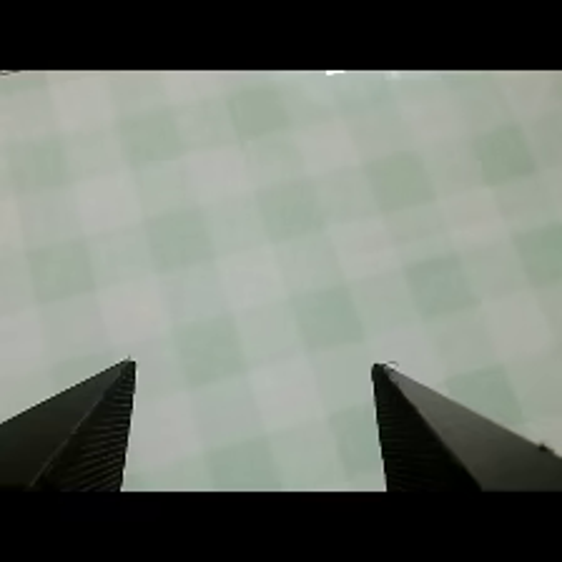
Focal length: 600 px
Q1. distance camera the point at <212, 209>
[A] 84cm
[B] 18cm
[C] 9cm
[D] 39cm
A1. D

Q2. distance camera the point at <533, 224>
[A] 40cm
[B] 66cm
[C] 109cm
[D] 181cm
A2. A

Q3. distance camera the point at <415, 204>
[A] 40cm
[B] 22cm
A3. A

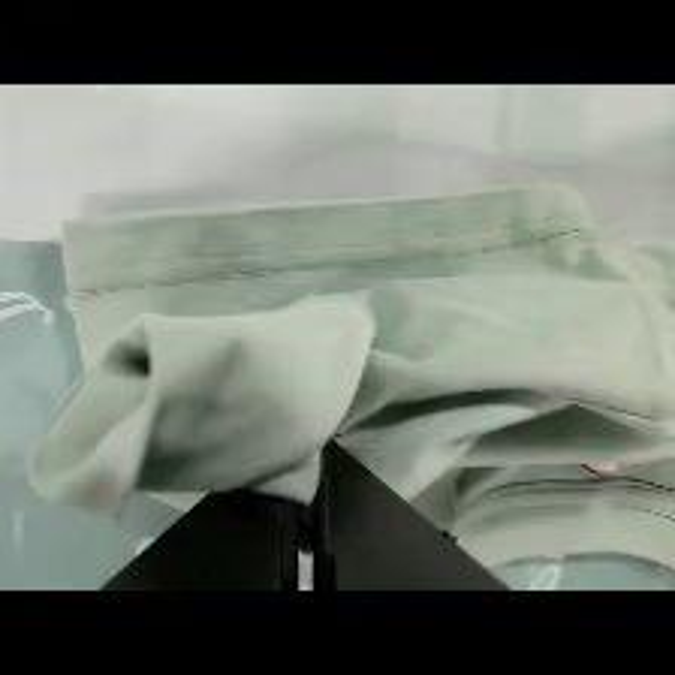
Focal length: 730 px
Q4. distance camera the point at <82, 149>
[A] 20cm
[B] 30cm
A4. A

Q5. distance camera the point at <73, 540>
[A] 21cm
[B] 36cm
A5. A

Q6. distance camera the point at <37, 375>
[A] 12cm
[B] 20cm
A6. B

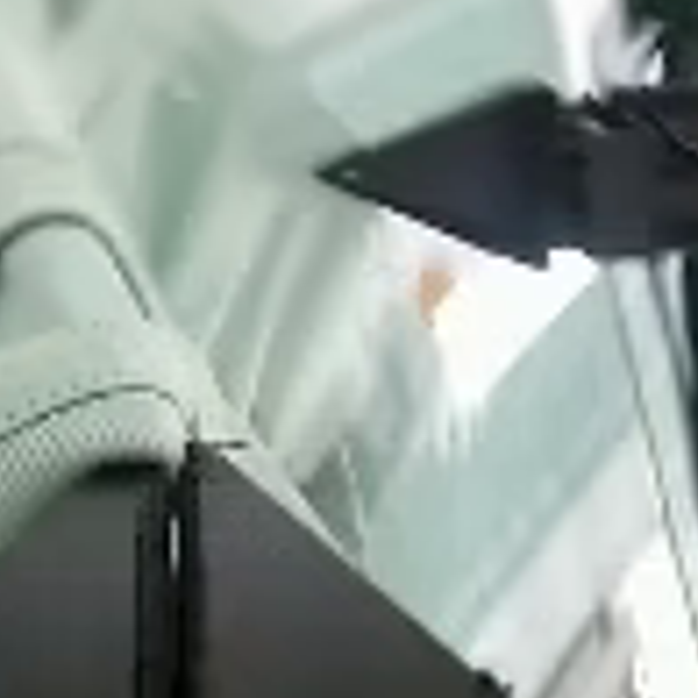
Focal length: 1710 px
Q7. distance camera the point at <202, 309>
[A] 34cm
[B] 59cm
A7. B

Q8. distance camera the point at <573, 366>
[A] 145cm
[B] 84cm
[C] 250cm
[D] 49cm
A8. B

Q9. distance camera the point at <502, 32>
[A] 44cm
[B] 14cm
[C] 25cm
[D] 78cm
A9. D

